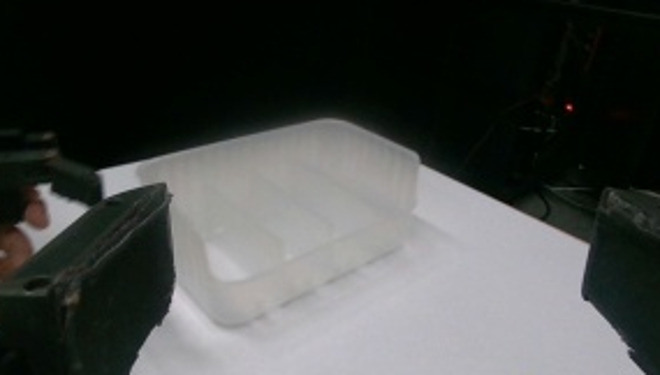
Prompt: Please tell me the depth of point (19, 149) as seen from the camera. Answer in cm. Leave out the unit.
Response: 30.2

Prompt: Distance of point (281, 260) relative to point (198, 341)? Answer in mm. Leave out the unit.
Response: 87

